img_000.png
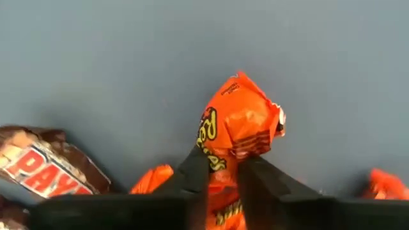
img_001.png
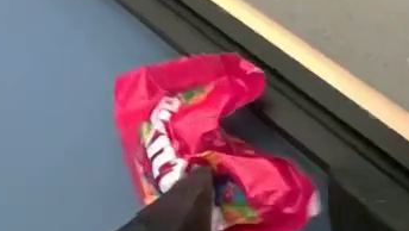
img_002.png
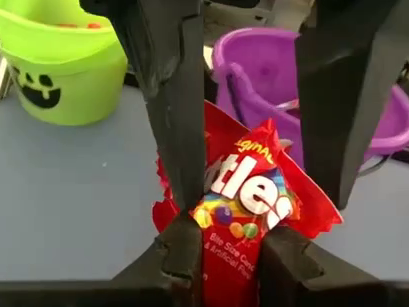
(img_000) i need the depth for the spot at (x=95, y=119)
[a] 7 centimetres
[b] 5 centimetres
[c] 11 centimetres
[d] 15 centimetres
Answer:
c
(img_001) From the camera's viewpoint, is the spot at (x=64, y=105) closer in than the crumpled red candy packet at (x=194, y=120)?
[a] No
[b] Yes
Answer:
a
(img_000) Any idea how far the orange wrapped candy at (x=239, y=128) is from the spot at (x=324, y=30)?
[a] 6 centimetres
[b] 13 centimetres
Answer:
a
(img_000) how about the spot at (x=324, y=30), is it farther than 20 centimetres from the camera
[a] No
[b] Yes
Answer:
a
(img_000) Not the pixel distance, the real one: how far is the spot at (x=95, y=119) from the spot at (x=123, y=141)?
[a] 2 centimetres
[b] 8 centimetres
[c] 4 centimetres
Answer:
a
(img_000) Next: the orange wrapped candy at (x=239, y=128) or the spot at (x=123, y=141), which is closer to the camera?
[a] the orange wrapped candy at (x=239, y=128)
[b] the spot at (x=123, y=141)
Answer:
a
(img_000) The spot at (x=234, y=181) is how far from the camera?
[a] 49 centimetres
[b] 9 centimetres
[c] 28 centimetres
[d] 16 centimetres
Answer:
b
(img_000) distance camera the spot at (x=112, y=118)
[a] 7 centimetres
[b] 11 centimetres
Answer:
b
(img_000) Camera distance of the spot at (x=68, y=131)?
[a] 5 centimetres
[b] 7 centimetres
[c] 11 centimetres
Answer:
c
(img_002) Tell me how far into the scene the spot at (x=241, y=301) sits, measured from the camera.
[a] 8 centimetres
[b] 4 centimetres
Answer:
a
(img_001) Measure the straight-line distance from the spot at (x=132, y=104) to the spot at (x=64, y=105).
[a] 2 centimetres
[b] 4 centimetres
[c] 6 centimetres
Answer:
c
